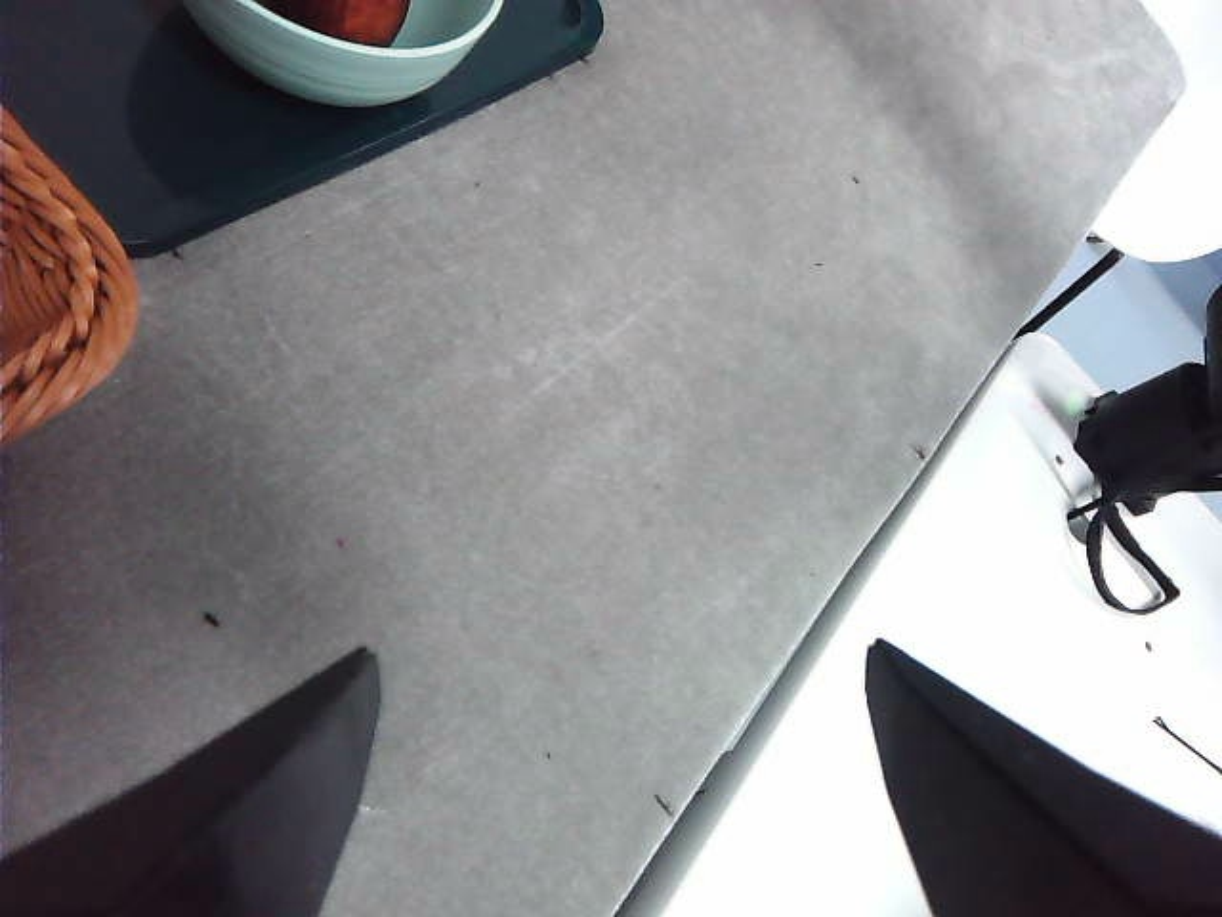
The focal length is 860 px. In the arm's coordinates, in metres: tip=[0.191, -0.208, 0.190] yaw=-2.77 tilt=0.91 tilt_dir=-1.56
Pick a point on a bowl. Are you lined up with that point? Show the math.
Bowl: at (308, 58)
Going straight down, the gripper lands at: (394, 797)
Gap right in the image ≈ -0.066 m
Gap up in the image ≈ 0.224 m
Image right, in the arm's axes = (cos(yaw), sin(yaw)) = (cos(-2.77), sin(-2.77)) = (-0.932, -0.363)
Image up, in the arm's axes = (-sin(yaw), cos(yaw)) = (0.363, -0.932)
Move = gap right × image right + gap up × image up = -0.066 × (-0.932, -0.363) + 0.224 × (0.363, -0.932) = (0.143, -0.185) m
Goal = tip + move = (0.191, -0.208) + (0.143, -0.185) = (0.334, -0.393) m
Length of the move = √(0.143² + (-0.185)²) = 0.234 m
Lined up (within 0.02 m)? 0.234 ≥ 0.02, so no
